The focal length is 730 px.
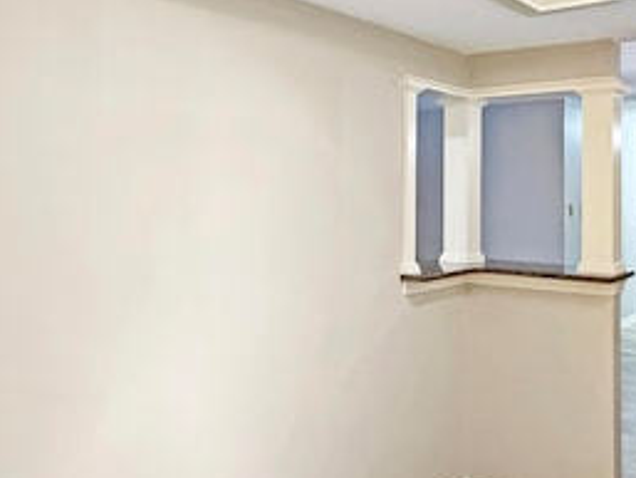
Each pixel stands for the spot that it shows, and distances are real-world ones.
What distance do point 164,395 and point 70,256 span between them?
0.52m

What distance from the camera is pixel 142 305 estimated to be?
2227 mm

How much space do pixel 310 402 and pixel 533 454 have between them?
131 centimetres

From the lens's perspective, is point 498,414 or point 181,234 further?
point 498,414

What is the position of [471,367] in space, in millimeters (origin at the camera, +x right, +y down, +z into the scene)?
(801, 671, 3652)

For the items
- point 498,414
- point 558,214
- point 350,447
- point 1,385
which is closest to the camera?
point 1,385

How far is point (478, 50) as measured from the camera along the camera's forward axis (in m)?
3.59

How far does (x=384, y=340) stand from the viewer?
3.18m

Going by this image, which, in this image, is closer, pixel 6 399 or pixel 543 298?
pixel 6 399

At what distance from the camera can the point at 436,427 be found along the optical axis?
3.50 m

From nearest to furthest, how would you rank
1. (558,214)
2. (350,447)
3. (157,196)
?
(157,196) → (350,447) → (558,214)

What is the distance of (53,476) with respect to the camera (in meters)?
1.98

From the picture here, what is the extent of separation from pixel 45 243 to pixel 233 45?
3.06 feet

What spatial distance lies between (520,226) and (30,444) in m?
4.91

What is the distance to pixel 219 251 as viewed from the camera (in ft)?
8.08

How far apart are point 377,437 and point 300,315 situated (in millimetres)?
754

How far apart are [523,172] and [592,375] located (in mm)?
3139

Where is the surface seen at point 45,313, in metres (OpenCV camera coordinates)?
(-0.71, 0.21, 2.00)

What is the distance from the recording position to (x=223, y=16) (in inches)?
98.3

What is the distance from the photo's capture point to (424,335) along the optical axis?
3424 millimetres

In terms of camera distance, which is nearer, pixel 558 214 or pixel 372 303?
pixel 372 303

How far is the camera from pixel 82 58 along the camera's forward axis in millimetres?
2112

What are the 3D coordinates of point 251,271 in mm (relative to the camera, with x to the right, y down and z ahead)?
(-219, 124, 2572)
